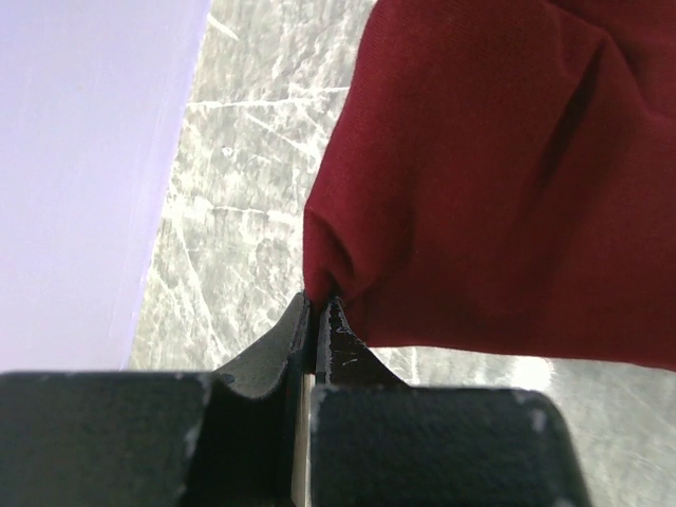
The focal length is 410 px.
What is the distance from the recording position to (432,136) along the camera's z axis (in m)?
0.135

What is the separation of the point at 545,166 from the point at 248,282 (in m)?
0.279

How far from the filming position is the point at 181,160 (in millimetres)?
448

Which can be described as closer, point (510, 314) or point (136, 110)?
point (510, 314)

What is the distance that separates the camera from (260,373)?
7.9cm

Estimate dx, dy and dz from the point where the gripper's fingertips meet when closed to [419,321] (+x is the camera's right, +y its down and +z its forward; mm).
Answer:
(40, 9, 21)

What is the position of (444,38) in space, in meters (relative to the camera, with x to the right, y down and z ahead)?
(0.031, -0.062, 0.117)

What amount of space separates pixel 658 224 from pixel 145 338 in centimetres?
49.0

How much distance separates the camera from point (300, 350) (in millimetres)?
94

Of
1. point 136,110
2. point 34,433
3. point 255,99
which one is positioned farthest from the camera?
point 136,110

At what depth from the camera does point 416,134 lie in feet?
0.437

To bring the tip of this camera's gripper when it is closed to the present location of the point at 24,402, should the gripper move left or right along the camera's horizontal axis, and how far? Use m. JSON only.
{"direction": "left", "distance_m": 0.019}

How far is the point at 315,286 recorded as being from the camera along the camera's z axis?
0.474ft

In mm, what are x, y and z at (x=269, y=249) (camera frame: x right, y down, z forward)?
(-58, -6, 362)

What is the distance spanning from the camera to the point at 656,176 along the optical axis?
0.152m

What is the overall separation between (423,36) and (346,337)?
87mm

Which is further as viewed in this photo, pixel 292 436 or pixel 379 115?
pixel 379 115

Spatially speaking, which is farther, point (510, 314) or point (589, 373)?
point (589, 373)

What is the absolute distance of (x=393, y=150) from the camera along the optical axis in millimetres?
134

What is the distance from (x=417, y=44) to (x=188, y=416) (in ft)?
0.386

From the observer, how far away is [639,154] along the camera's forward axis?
0.496 feet

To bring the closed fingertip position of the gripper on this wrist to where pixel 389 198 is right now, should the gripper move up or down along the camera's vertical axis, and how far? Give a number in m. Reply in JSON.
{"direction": "up", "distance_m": 0.038}

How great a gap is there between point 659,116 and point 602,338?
0.293ft

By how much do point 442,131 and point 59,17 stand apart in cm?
37.6

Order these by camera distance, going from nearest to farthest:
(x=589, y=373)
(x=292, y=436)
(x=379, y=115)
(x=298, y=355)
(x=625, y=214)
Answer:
(x=292, y=436) < (x=298, y=355) < (x=379, y=115) < (x=625, y=214) < (x=589, y=373)

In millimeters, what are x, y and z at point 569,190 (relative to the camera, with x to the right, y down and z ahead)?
(91, -26, 161)

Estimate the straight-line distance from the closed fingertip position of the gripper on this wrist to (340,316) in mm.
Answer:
30
